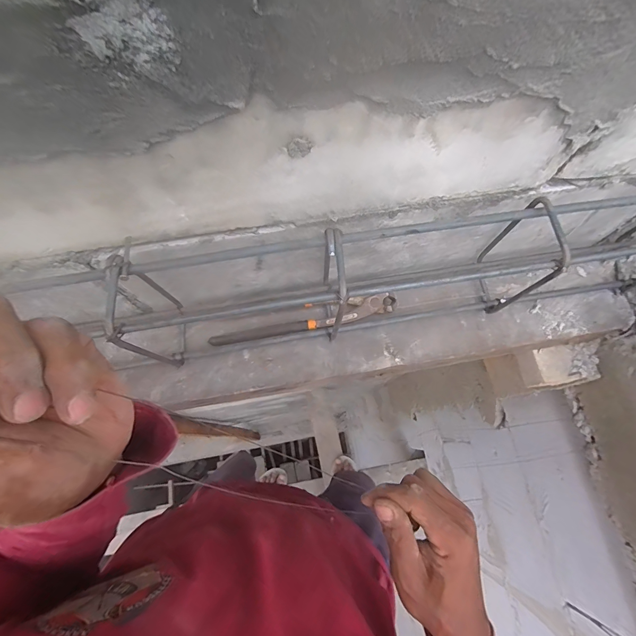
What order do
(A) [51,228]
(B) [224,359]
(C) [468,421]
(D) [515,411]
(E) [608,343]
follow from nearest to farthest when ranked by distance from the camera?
(A) [51,228], (B) [224,359], (E) [608,343], (D) [515,411], (C) [468,421]

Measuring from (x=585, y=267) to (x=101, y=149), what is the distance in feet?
1.78

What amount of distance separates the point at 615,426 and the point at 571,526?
9.21 inches

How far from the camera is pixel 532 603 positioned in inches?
27.85

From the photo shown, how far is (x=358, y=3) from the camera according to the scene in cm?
15.0

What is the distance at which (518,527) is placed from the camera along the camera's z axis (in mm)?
725

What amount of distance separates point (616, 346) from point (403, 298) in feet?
0.95

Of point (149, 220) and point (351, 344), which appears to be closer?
point (149, 220)

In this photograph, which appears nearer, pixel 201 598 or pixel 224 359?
pixel 201 598

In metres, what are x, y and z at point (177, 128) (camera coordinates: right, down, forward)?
(-0.083, -0.112, 0.200)

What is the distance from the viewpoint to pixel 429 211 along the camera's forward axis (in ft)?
1.05

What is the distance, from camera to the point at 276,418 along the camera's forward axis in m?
2.68

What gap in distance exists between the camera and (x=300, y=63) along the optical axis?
0.17 metres

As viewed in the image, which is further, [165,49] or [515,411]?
[515,411]

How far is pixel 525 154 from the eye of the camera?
0.896 feet

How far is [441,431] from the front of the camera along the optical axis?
3.503 feet

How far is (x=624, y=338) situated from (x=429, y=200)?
342mm

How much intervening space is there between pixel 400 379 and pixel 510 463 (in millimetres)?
736

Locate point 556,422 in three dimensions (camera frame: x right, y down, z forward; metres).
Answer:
(0.405, 0.178, 0.572)

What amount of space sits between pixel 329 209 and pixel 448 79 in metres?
0.13

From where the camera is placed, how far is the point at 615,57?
20.1 centimetres

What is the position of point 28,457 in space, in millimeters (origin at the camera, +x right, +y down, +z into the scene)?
(-114, 55, 133)

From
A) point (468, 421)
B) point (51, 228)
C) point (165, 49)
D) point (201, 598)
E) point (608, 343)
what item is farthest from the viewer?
point (468, 421)
